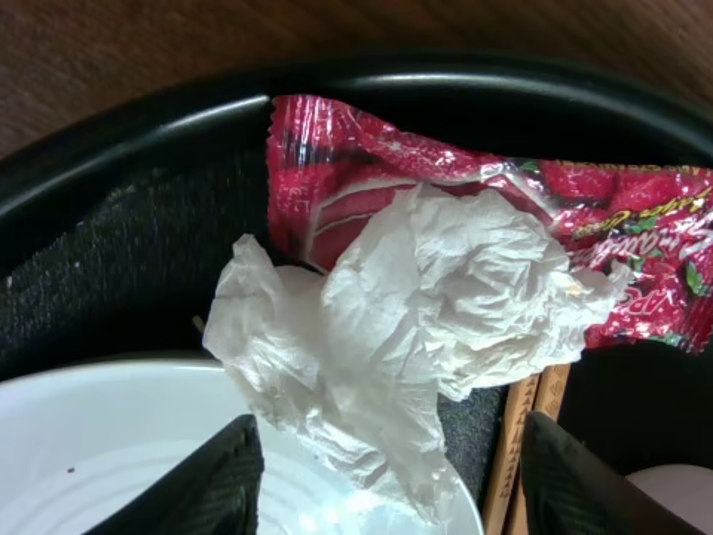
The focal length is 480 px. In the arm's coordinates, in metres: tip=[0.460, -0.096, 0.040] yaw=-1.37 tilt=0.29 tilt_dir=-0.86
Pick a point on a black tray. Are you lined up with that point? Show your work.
Black tray: pixel (75, 244)
Going straight down, the gripper lands at: (389, 439)
Gap right in the picture ≈ -0.064 m
Gap up in the picture ≈ 0.032 m
Picture right, in the arm's axes = (cos(yaw), sin(yaw)) = (cos(-1.37), sin(-1.37)) = (0.199, -0.980)
Picture up, in the arm's axes = (-sin(yaw), cos(yaw)) = (0.980, 0.199)
Move = gap right × picture right + gap up × picture up = -0.064 × (0.199, -0.980) + 0.032 × (0.980, 0.199) = (0.019, 0.069) m
Target = tip + move = (0.460, -0.096) + (0.019, 0.069) = (0.479, -0.027) m
Length of the move = √(0.019² + 0.069²) = 0.072 m
Lined up (within 0.02 m)? 0.072 ≥ 0.02, so no
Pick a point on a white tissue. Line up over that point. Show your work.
White tissue: pixel (450, 306)
Going straight down, the gripper lands at: (389, 439)
Gap right in the picture ≈ 0.019 m
Gap up in the picture ≈ 0.020 m
Picture right, in the arm's axes = (cos(yaw), sin(yaw)) = (cos(-1.37), sin(-1.37)) = (0.199, -0.980)
Picture up, in the arm's axes = (-sin(yaw), cos(yaw)) = (0.980, 0.199)
Move = gap right × picture right + gap up × picture up = 0.019 × (0.199, -0.980) + 0.020 × (0.980, 0.199) = (0.023, -0.015) m
Target = tip + move = (0.460, -0.096) + (0.023, -0.015) = (0.483, -0.111) m
Length of the move = √(0.023² + (-0.015)²) = 0.027 m
Already lined up (within 0.02 m)? 0.027 ≥ 0.02, so no
